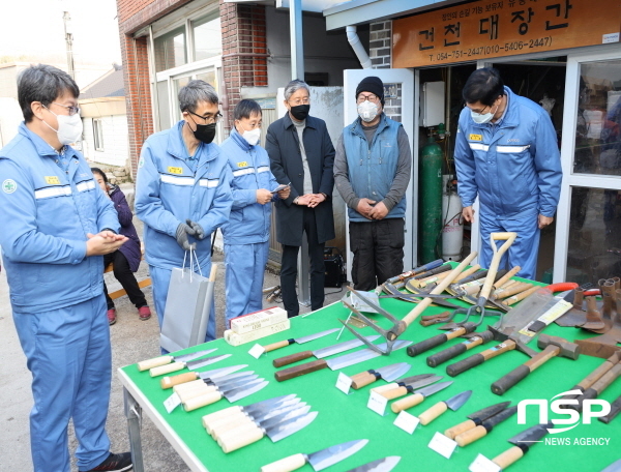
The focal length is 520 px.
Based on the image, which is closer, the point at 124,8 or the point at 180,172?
the point at 180,172

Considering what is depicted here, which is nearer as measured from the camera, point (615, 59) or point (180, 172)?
point (180, 172)

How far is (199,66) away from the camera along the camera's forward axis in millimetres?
8602

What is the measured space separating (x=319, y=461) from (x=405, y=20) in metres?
5.02

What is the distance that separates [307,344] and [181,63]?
8359 millimetres

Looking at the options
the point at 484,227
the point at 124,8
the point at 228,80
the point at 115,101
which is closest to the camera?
the point at 484,227

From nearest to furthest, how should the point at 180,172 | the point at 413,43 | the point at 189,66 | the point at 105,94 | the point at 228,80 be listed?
1. the point at 180,172
2. the point at 413,43
3. the point at 228,80
4. the point at 189,66
5. the point at 105,94

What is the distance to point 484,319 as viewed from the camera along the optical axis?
2.56 m

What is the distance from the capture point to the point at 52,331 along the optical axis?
8.27 feet

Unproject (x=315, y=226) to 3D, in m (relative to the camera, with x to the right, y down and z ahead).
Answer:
(0.04, -0.09, 4.79)

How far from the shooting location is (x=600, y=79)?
4.20 meters

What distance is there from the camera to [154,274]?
11.0ft

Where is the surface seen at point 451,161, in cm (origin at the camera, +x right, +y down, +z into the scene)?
(184, -96, 672)

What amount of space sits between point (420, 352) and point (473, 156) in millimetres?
2228

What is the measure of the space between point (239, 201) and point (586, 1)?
308cm

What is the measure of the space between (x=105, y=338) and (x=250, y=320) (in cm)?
92

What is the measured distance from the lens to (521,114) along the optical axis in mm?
3615

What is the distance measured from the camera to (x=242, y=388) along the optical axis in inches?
78.5

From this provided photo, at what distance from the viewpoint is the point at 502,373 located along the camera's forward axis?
205 centimetres

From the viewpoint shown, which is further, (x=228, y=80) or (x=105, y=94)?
(x=105, y=94)

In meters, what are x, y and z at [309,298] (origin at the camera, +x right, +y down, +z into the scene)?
(-0.01, 0.67, 5.51)

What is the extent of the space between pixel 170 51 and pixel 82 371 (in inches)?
336

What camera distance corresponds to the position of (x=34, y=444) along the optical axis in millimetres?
2613
